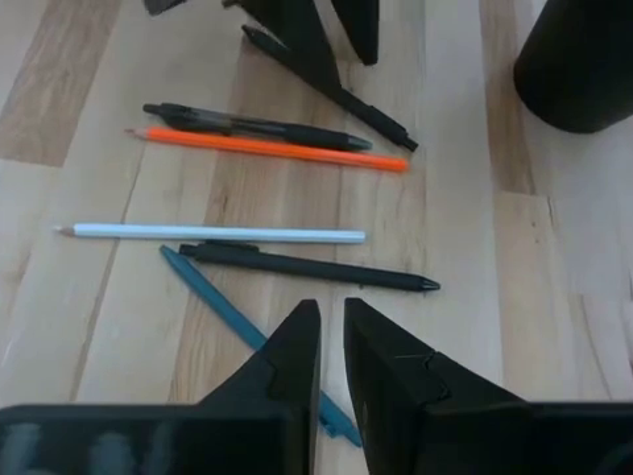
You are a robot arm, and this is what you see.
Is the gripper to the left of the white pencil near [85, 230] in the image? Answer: No
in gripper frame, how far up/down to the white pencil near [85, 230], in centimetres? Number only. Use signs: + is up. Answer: -2.1
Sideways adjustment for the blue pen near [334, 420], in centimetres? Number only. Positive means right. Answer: 1.1
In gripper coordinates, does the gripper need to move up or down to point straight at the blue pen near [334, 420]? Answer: down
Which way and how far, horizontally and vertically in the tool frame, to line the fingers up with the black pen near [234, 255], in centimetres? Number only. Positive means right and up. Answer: -4.2, -3.5
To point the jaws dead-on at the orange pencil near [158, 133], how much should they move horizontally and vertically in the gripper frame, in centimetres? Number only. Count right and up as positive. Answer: -9.1, 2.5
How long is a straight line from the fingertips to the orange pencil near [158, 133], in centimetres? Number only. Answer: 19.5
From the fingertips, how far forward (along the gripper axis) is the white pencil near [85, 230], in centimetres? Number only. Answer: 12.4
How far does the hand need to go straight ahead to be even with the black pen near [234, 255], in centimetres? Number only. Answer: 12.1
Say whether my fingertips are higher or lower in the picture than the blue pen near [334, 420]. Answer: Higher
